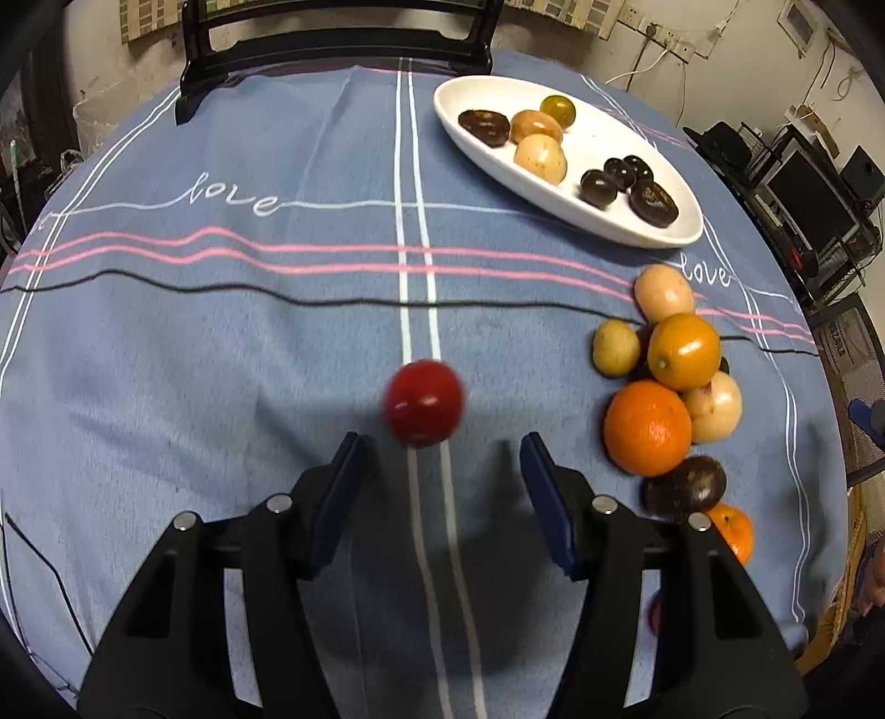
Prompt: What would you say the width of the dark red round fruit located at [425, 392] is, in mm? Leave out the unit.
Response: 28

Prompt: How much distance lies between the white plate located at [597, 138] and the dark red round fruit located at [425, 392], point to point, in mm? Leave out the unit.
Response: 358

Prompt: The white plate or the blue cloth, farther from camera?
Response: white plate

